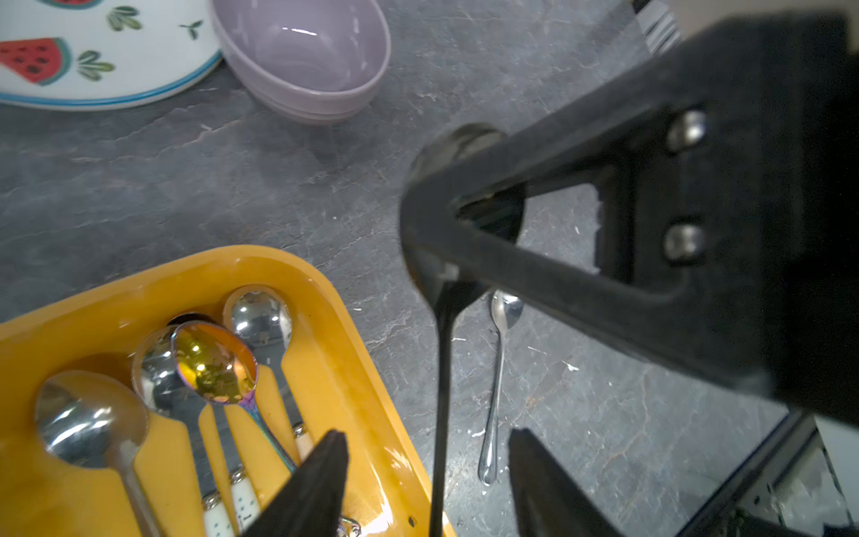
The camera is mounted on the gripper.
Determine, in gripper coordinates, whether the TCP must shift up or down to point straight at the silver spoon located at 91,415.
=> down
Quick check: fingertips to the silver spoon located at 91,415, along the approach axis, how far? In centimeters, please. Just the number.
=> 4.1
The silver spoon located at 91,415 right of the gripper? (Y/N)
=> N.
